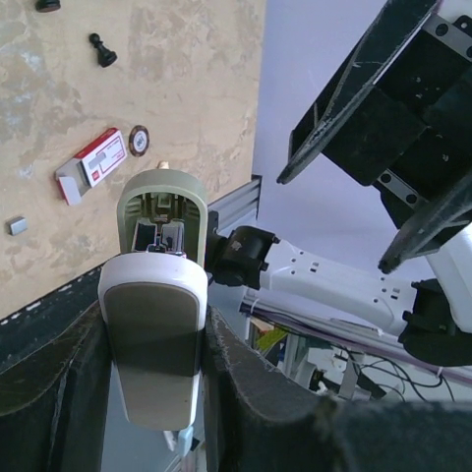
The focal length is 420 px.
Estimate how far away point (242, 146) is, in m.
0.814
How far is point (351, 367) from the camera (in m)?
0.962
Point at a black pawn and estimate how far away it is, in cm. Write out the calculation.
Location: (107, 56)
Opposite edges: (89, 39), (112, 64)
Size in the image = √((112 − 89)² + (64 − 39)²) = 34 px
Physical size ≈ 3.3 cm
Depth = focal length × physical size ÷ size in the image = 420 × 3.3 ÷ 34 = 40.8 cm
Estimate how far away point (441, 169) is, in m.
0.256
